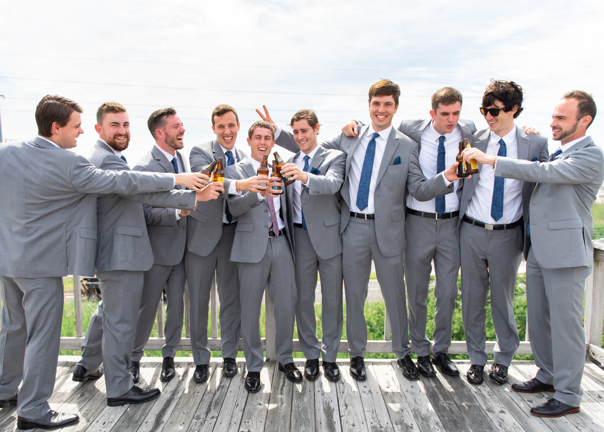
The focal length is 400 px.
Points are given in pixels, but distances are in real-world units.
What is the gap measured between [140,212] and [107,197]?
0.92 ft

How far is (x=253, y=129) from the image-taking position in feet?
11.5

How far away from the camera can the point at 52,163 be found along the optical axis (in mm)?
2863

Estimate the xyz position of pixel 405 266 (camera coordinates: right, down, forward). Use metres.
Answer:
(1.00, 0.49, 3.83)

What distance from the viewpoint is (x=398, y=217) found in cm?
362

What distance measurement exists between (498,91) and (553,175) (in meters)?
0.89

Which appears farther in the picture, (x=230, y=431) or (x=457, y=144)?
(x=457, y=144)

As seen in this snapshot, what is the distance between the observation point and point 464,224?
12.0 feet

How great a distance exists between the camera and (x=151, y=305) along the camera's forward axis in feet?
12.0

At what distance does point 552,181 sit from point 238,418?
304 centimetres

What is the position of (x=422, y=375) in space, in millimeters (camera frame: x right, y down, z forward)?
(1121, 1484, 3705)

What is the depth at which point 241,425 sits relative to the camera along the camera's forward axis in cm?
299

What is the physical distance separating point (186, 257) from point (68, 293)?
2071 centimetres

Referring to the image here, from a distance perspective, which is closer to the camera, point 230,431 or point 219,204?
point 230,431

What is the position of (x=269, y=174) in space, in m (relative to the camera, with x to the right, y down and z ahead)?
(-0.30, -0.38, 3.59)

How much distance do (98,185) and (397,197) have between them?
248cm

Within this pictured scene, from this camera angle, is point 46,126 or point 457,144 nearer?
point 46,126

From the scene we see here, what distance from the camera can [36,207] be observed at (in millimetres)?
2904

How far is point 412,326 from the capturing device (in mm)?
3795

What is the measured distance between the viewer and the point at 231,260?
3.52m

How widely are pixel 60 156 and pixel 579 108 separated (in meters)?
3.98
